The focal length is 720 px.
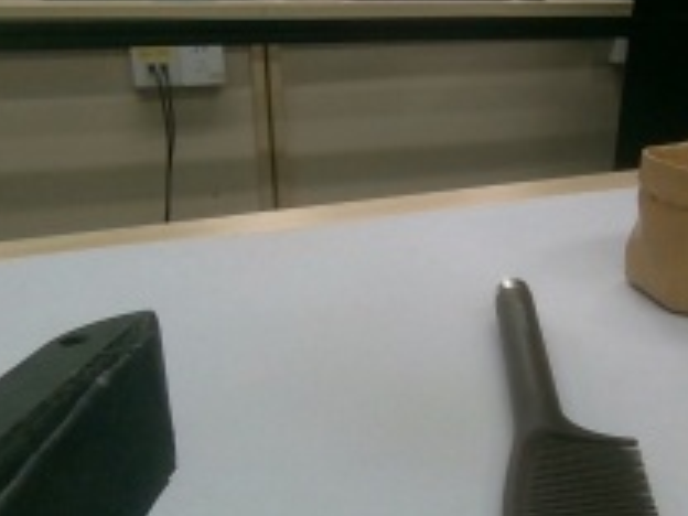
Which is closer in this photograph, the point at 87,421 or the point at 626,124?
the point at 87,421

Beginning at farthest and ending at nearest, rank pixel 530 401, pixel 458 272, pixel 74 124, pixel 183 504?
pixel 74 124 → pixel 458 272 → pixel 530 401 → pixel 183 504

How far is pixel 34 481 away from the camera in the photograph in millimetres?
67

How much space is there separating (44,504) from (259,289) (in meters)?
0.328

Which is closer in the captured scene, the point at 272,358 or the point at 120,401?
the point at 120,401

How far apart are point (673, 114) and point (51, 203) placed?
1.267 m

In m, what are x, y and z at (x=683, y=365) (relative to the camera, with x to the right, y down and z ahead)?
(0.155, 0.049, 0.309)

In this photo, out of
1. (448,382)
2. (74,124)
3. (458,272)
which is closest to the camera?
(448,382)

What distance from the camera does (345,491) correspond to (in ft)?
0.808

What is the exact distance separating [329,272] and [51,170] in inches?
46.06

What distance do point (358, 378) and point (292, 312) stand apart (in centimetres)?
7.1

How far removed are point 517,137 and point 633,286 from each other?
1433 millimetres

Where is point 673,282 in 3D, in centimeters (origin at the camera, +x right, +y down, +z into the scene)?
(16.8, 1.2, 34.8)

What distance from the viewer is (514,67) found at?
168.7cm

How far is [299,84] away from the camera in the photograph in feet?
5.097

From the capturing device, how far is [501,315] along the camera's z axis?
32.8 centimetres

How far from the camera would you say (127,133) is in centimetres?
146.0

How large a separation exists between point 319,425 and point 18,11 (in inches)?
49.27

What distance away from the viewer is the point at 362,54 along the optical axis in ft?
5.141

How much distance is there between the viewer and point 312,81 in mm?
1561

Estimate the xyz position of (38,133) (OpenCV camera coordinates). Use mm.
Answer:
(-555, -226, 1411)

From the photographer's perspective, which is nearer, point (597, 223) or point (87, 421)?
point (87, 421)

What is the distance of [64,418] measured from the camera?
0.241 feet
